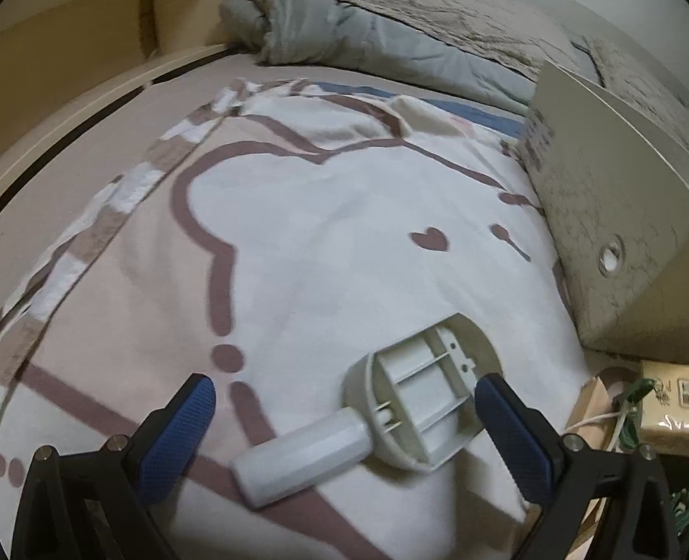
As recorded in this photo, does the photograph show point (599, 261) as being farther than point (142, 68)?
No

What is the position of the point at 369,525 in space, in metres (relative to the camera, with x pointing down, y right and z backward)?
(0.084, 0.009, -0.082)

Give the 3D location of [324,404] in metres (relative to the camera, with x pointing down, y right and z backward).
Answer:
(0.046, -0.008, -0.108)

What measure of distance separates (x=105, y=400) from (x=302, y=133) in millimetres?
228

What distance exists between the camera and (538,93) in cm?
22.9

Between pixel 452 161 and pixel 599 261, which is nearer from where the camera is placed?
pixel 599 261

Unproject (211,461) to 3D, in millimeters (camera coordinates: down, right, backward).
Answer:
(61, -45, -85)

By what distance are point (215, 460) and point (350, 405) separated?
0.052 metres

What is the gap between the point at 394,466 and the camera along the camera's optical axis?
96 millimetres

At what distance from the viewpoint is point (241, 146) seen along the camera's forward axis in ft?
0.669

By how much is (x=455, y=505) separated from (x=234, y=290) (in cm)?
12.9

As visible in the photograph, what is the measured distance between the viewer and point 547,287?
0.555 feet

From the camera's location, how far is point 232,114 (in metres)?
0.222

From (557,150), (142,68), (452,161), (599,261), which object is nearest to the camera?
(599,261)

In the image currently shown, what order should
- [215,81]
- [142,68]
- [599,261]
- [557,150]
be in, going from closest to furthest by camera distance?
[599,261] < [557,150] < [215,81] < [142,68]

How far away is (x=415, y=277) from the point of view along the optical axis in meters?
0.159

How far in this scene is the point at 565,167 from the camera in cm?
18.9

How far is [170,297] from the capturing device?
12.1 centimetres

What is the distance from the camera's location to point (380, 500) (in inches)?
3.49

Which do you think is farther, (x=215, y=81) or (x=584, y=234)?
(x=215, y=81)

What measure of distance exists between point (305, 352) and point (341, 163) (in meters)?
0.158

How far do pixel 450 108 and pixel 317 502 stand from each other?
1.288 ft

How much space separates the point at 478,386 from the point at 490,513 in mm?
55
